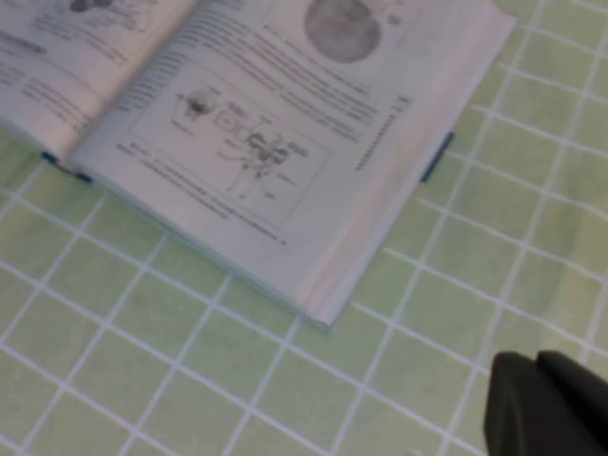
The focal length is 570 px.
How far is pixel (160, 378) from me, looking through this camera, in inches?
About 12.5 in from the camera.

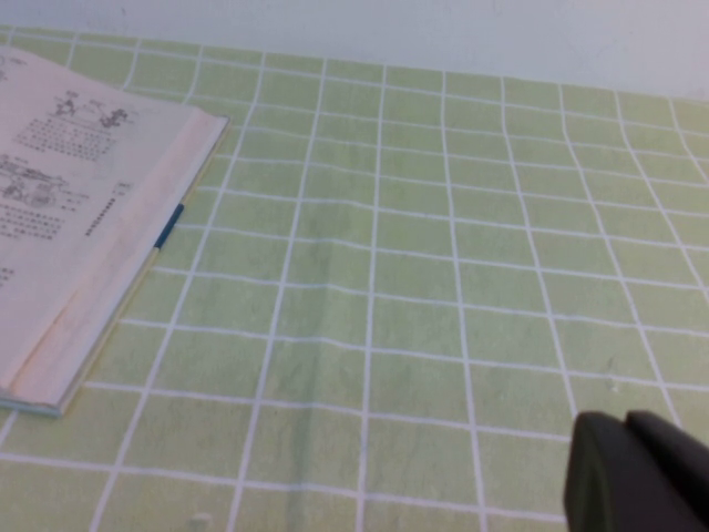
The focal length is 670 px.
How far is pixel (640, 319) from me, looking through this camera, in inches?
About 14.5 in from the camera.

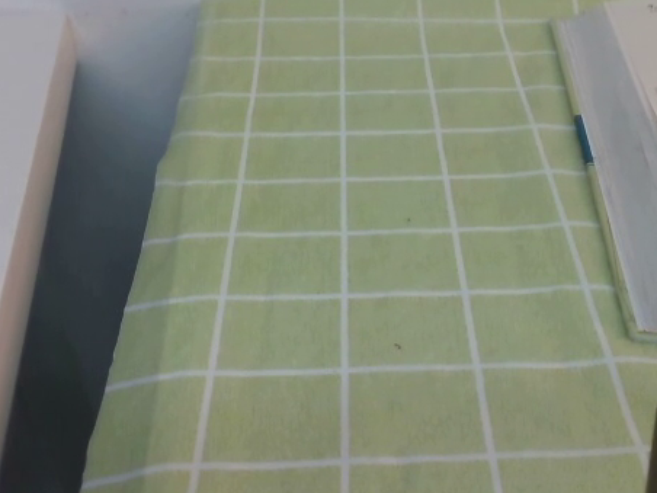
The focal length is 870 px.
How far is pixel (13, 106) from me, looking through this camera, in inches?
About 19.2 in from the camera.

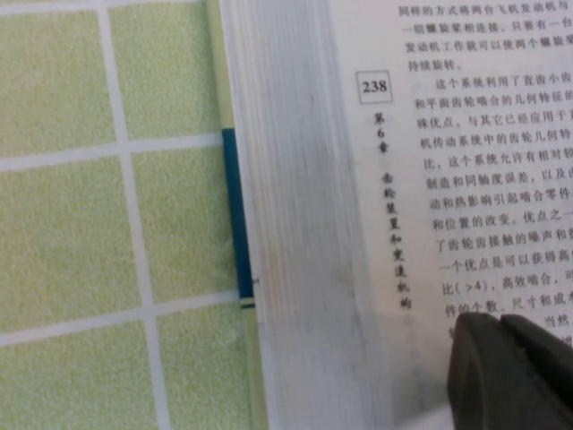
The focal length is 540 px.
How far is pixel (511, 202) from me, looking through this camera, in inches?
About 5.7 in from the camera.

